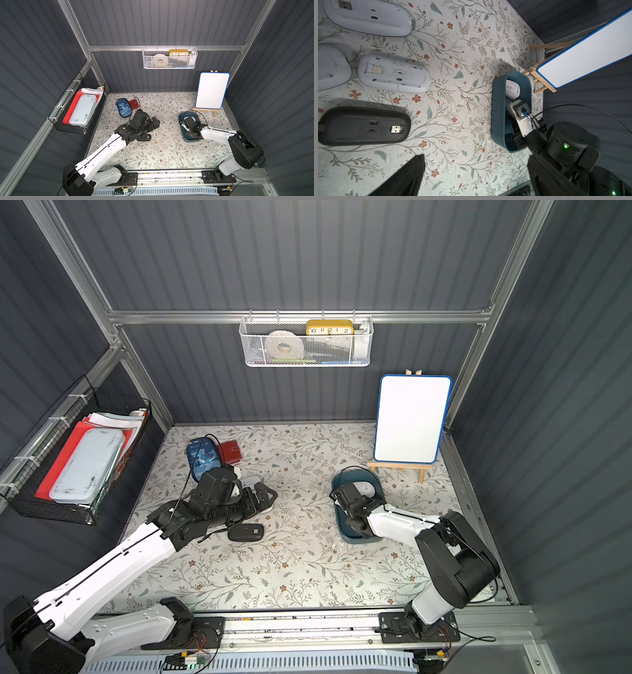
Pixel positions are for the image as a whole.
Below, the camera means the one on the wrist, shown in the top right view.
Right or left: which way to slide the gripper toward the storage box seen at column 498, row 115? Confirmed: right.
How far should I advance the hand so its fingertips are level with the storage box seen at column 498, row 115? About 215 mm, forward only.
